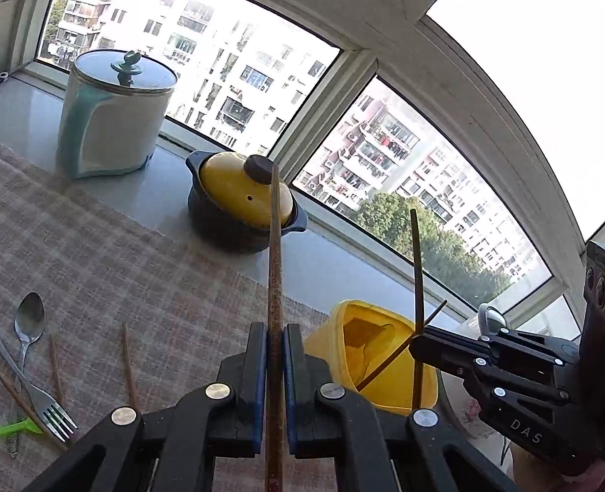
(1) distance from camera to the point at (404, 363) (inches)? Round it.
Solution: 13 inches.
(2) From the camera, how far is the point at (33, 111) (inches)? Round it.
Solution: 14 inches.
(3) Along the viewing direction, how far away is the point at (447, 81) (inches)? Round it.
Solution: 16 inches.
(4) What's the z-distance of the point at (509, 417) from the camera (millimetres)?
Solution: 106 millimetres.
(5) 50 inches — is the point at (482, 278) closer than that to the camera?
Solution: Yes.
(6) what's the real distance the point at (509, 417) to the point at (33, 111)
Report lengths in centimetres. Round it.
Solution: 73 centimetres.
